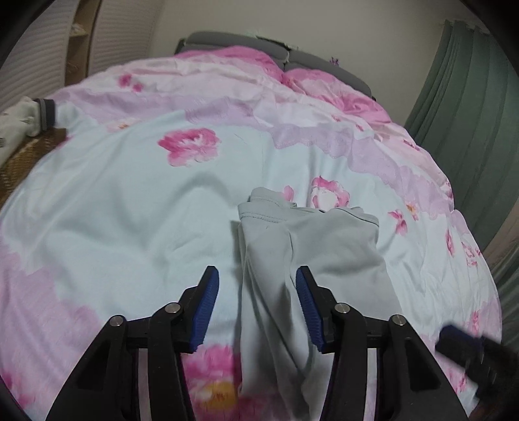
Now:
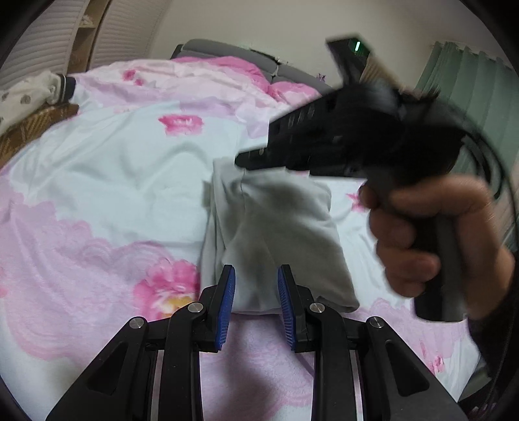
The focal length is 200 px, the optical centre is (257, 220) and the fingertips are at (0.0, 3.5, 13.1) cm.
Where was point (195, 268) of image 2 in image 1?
[230, 351]
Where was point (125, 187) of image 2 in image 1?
[128, 249]
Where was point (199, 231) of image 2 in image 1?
[231, 304]
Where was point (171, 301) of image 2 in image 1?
[208, 389]
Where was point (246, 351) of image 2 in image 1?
out of view
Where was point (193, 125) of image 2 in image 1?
[204, 144]
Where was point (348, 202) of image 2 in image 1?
[391, 223]
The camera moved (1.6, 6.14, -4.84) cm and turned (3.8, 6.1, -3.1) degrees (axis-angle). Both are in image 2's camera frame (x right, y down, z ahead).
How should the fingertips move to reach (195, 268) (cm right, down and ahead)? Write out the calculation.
Match in image 1: (230, 351)
Lens distortion: too large to triangulate
Depth ≈ 16.3 cm
Right of the camera ≈ -5.3 cm
Down from the camera ≈ 4.2 cm
Offset = (right, down, depth) − fingertips = (-5.3, 4.2, 16.3) − (0.0, 3.5, 13.1) = (-5.3, 0.7, 3.2) cm
Is that point where the fingertips would close? no
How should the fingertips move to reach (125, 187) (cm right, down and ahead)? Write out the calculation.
Match in image 1: (128, 249)
Lens distortion: too large to triangulate
Depth ≈ 17.5 cm
Right of the camera ≈ -13.9 cm
Down from the camera ≈ -3.4 cm
Offset = (right, down, depth) − fingertips = (-13.9, -3.4, 17.5) − (0.0, 3.5, 13.1) = (-13.9, -6.9, 4.4) cm
Is that point where the fingertips would close? no
